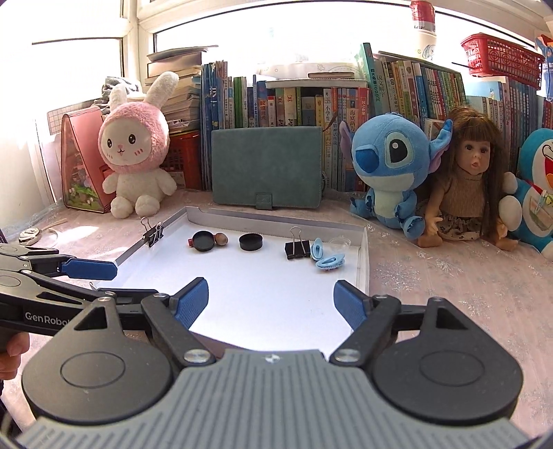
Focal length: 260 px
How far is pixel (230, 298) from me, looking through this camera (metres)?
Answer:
roughly 0.28m
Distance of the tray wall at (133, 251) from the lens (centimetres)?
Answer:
roughly 33cm
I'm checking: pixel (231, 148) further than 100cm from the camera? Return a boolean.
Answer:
false
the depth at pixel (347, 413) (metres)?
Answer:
roughly 0.04m
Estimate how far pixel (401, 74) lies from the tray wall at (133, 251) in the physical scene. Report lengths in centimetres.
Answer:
roughly 59cm
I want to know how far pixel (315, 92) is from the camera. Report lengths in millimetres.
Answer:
roughly 483mm
